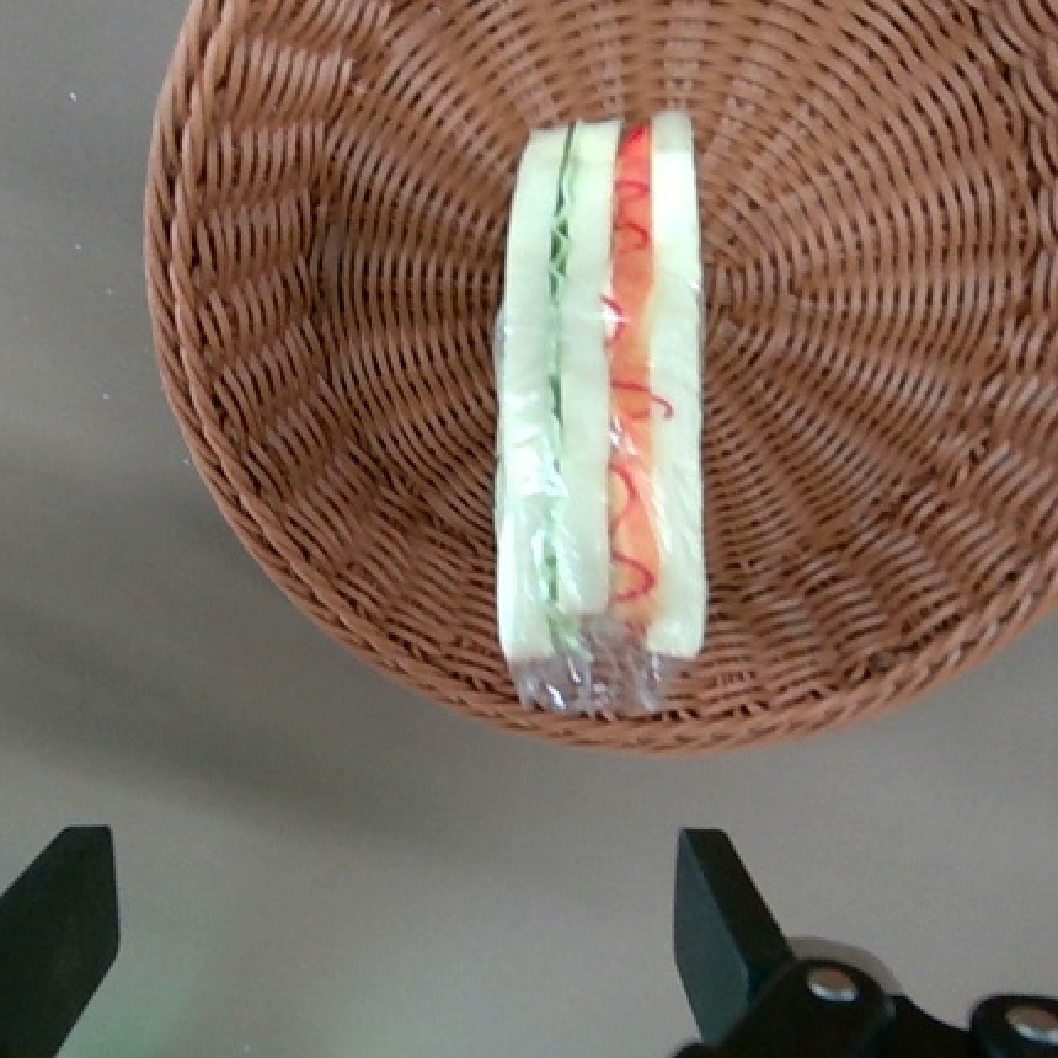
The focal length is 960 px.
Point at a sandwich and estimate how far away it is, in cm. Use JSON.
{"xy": [604, 426], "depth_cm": 23.3}
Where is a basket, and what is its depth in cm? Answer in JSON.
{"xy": [911, 303], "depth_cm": 28.8}
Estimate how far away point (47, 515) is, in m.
0.371
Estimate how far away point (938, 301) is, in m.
0.286
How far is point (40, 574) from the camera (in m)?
0.383
